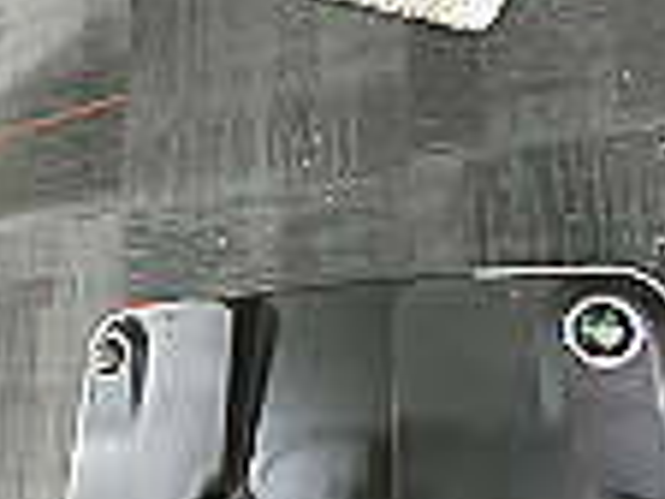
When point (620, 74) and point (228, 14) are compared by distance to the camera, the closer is point (620, 74).
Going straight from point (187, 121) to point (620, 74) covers 74 centimetres.
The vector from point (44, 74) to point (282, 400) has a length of 111 centimetres.
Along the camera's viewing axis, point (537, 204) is 70 centimetres out.
